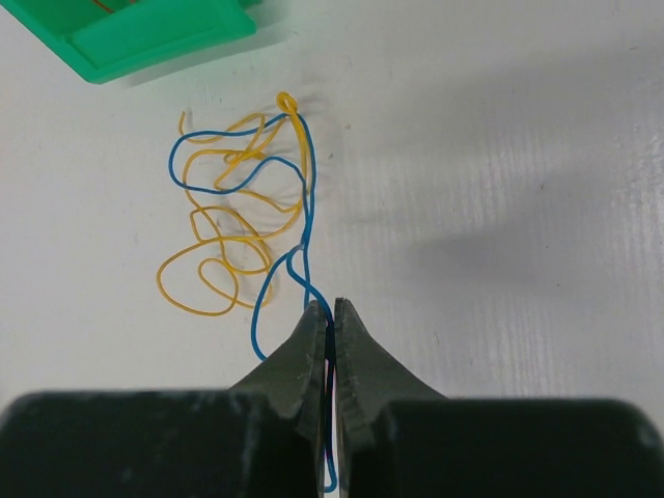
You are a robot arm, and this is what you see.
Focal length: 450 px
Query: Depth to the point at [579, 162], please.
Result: 0.173 m
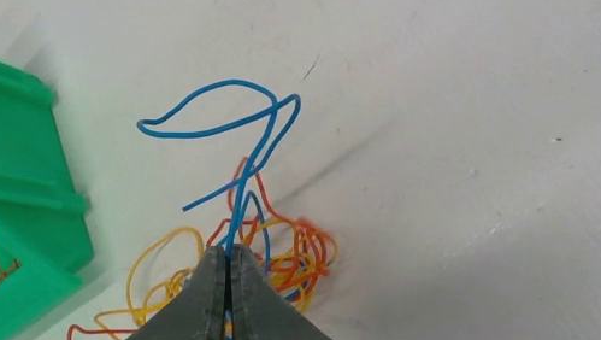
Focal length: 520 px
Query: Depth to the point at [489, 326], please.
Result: 0.199 m
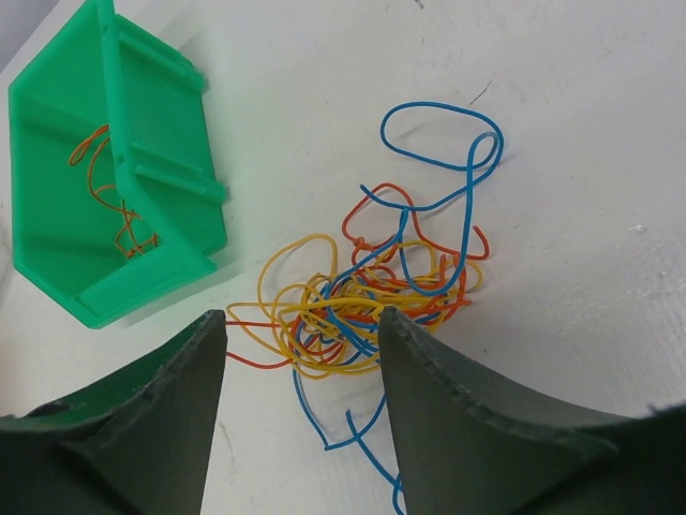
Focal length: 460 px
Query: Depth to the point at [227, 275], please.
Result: 0.293 m
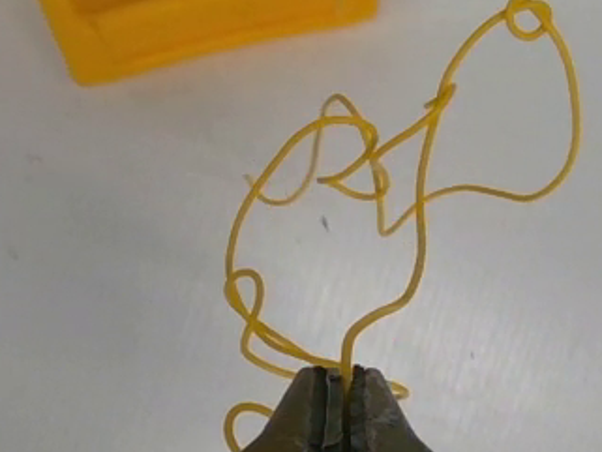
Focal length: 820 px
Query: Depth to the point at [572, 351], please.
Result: 0.360 m
